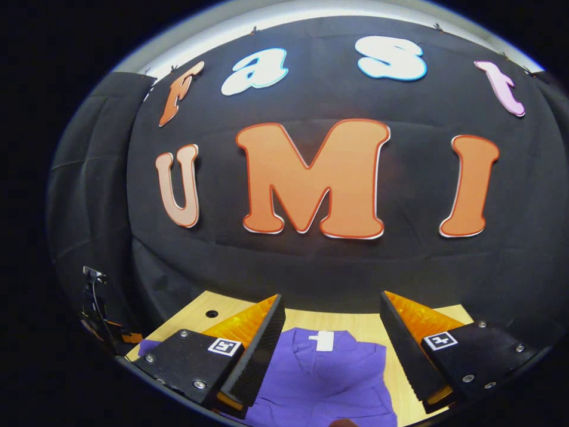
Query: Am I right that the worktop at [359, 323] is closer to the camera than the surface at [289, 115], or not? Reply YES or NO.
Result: NO
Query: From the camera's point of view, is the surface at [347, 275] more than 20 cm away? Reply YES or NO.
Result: YES
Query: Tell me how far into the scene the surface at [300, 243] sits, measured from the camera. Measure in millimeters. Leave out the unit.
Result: 493
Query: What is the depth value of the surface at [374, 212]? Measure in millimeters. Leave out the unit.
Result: 397
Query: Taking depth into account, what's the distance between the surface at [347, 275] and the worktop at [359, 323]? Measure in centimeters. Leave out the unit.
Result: 24.9
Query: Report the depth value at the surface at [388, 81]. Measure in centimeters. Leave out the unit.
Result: 29.3
